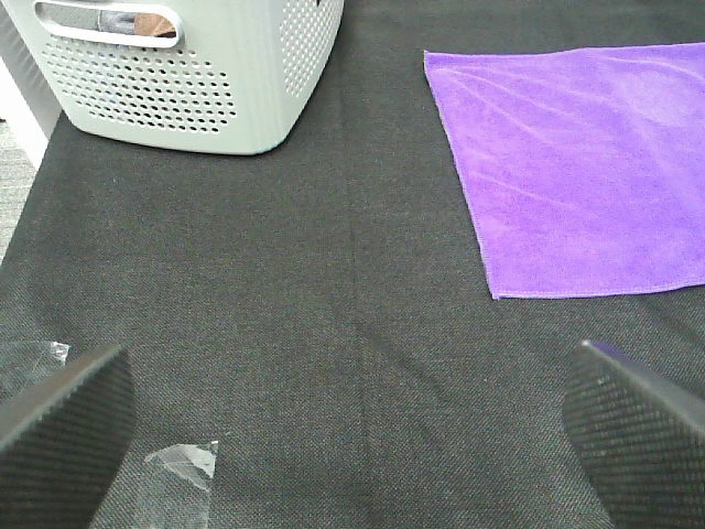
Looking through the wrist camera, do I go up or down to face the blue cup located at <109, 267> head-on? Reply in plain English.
I can't answer that: there isn't a blue cup in the photo.
Point to a tape scrap.
<182, 464>
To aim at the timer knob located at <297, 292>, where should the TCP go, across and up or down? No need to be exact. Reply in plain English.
I can't see the timer knob here.
